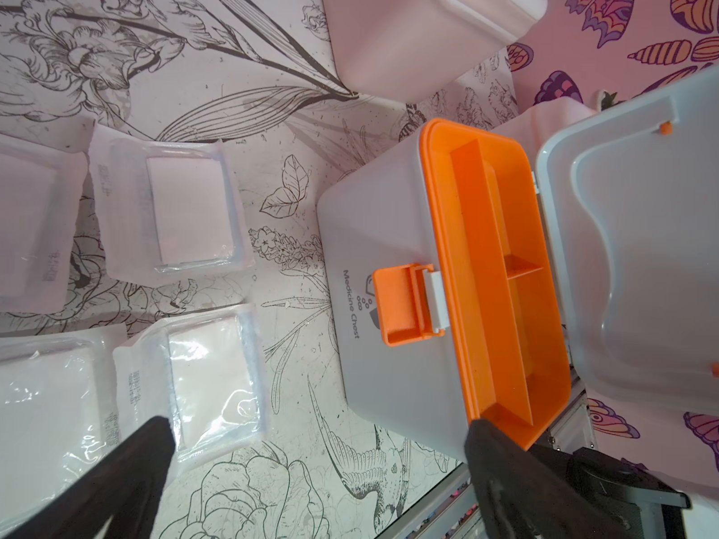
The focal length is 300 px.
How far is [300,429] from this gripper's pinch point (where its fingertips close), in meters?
0.185

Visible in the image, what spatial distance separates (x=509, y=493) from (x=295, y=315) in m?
0.207

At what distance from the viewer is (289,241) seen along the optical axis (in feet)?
0.887

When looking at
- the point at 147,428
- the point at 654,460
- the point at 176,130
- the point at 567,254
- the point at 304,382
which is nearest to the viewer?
the point at 147,428

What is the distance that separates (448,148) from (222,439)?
26.6 cm

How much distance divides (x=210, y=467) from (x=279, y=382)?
72 millimetres

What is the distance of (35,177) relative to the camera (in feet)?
0.511

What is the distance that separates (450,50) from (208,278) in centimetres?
30.3

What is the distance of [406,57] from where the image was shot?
0.993ft

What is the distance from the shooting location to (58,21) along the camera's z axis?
172 mm

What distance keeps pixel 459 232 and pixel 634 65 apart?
23.05 inches

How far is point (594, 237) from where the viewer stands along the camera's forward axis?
0.954 ft

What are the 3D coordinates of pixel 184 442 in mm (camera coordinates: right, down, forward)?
(-121, 112, 196)

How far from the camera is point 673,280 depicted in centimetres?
26.8

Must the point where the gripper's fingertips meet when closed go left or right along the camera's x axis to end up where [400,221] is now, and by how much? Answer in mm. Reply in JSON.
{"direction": "right", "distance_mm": 39}

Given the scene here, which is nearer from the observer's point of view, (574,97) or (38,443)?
(38,443)

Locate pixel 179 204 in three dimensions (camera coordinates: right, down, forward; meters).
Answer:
(-0.132, -0.044, 0.206)

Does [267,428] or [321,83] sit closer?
[267,428]

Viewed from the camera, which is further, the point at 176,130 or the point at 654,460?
the point at 654,460

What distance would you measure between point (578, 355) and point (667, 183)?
145mm

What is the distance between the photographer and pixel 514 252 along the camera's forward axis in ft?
1.007

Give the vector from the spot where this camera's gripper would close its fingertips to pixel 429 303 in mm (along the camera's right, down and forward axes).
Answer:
(54, -30, 96)

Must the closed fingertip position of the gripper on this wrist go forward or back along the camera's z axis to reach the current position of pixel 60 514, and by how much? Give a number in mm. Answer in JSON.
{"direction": "back", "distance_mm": 42}

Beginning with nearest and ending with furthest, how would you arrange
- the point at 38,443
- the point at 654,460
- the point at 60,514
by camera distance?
the point at 60,514
the point at 38,443
the point at 654,460

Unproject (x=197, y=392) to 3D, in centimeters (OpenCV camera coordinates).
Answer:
(-11.4, 8.1, 20.0)

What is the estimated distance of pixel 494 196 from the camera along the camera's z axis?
0.302 m

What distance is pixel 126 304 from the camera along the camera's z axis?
0.183m
